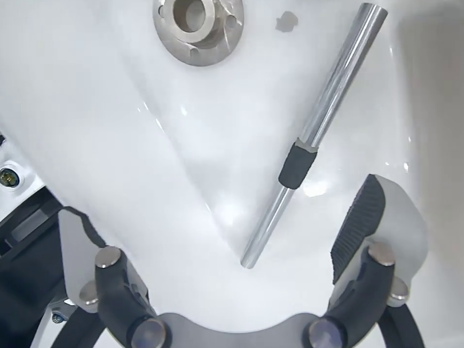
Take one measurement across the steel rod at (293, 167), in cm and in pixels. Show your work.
Real span ≈ 23.9 cm
Endpoints: (244, 267), (376, 5)
Span in pixels = √((376 − 244)² + (267 − 5)²) = 293 px
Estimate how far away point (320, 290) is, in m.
0.256
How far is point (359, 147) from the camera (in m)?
0.181
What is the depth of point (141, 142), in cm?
19.1
